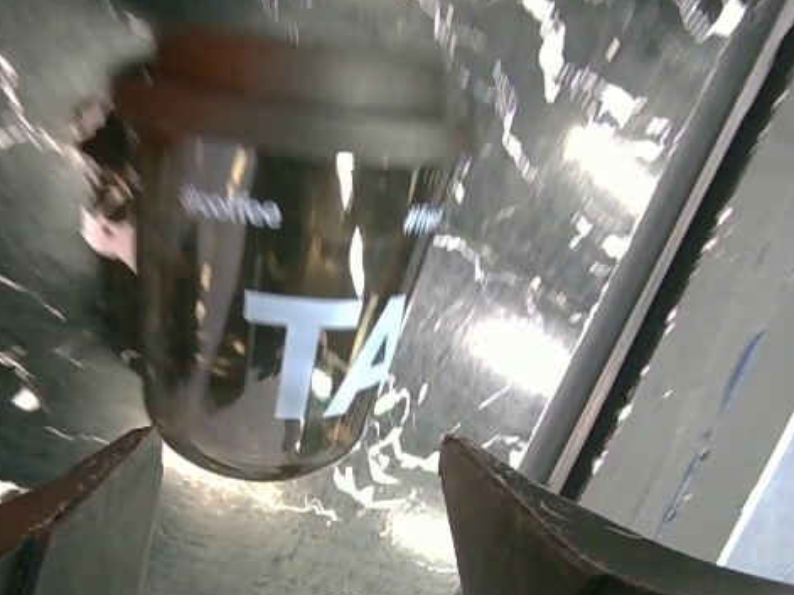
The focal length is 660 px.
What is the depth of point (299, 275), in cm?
14.2
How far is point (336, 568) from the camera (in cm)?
26.2
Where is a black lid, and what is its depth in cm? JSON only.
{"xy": [321, 96], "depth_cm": 12.8}
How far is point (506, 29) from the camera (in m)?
0.234
